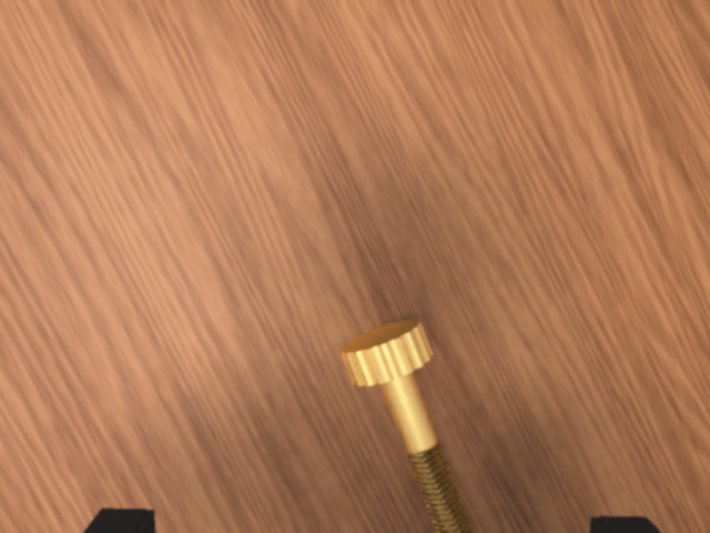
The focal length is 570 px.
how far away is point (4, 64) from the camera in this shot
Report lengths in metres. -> I'd estimate 0.184 metres.
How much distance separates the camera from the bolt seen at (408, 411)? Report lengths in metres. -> Maybe 0.187 metres.
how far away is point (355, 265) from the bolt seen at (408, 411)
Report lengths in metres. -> Somewhere around 0.053 metres.
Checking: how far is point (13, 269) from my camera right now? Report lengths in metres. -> About 0.185 metres from the camera.
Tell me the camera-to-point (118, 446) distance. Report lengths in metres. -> Estimated at 0.192 metres.
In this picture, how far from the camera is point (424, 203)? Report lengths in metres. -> It's about 0.207 metres away.
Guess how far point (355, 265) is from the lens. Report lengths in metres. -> Maybe 0.204 metres.
